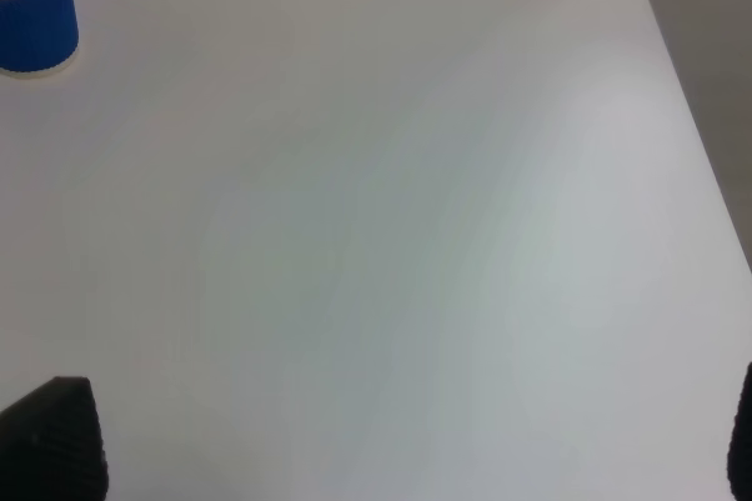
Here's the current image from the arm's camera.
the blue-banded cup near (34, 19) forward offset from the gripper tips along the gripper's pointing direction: 29.8 cm
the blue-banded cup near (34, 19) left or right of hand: left
